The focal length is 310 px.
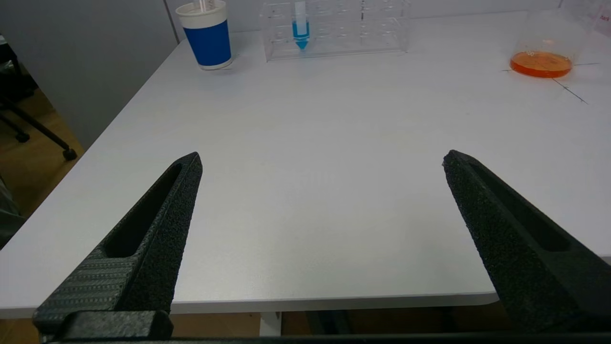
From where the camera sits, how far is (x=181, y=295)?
0.23 meters

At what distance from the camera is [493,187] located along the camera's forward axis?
3.81 inches

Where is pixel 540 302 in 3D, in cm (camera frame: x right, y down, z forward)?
(5.5, 3.1, 7.1)

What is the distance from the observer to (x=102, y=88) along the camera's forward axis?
825 millimetres

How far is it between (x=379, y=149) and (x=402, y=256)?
130 mm

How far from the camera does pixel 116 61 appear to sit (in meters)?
0.77

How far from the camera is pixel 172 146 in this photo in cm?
36.4

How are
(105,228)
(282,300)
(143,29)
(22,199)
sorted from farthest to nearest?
1. (22,199)
2. (143,29)
3. (105,228)
4. (282,300)

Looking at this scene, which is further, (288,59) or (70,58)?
(70,58)

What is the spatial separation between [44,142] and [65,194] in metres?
1.99

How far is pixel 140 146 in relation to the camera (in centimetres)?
37.0

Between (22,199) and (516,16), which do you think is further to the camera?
(22,199)

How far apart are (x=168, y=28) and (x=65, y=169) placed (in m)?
1.35

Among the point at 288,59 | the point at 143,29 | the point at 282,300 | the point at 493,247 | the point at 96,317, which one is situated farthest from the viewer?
the point at 143,29

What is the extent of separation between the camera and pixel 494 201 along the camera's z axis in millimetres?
91

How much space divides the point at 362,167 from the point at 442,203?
3.19 inches

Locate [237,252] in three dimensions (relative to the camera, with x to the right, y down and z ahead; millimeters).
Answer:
(-52, 67, 248)

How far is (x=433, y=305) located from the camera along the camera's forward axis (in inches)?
8.31

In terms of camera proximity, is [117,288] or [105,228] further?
[105,228]

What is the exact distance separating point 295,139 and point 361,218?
13.3 centimetres

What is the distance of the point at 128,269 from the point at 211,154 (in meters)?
0.29

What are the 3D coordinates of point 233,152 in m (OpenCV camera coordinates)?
(-0.077, -0.020, 0.346)

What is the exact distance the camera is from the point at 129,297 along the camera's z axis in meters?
0.07
